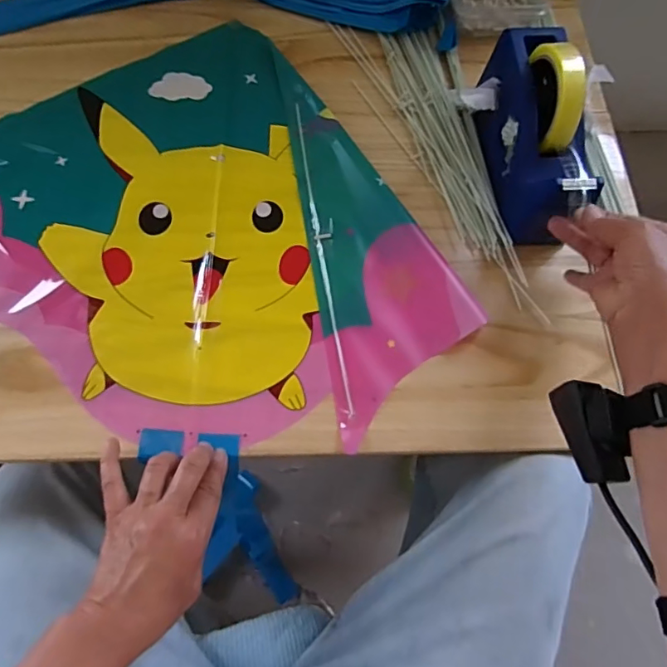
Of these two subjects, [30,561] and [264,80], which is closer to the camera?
[30,561]

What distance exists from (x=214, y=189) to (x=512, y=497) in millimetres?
421

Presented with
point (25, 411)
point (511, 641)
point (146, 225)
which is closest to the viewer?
point (511, 641)

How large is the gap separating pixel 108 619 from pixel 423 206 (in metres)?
0.46

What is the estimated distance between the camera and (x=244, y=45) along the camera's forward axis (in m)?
0.60

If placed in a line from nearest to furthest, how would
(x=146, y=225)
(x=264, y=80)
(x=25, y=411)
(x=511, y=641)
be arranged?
1. (x=511, y=641)
2. (x=25, y=411)
3. (x=146, y=225)
4. (x=264, y=80)

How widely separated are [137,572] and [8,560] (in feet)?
0.64

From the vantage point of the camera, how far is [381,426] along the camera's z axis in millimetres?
479

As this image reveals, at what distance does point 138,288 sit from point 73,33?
0.36 metres

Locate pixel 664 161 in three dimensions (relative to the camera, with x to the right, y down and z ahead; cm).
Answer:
(77.3, -40.5, 122.9)

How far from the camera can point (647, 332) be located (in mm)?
361

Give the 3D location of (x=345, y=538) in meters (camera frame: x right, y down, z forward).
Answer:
(0.019, 0.366, 0.935)

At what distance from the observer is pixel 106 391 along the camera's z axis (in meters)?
0.48

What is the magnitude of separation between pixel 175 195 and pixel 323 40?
0.906 ft

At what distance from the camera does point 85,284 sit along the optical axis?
1.664 feet

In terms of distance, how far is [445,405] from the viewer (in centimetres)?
48.9

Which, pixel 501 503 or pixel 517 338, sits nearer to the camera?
pixel 501 503

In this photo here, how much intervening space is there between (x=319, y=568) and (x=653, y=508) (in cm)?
70.9

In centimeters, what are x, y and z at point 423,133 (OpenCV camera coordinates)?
(10.1, -22.7, 58.0)

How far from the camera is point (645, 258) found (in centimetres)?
38.3

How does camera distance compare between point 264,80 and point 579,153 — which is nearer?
point 579,153

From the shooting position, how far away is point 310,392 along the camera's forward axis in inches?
19.19

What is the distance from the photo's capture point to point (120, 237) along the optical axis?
0.52 metres
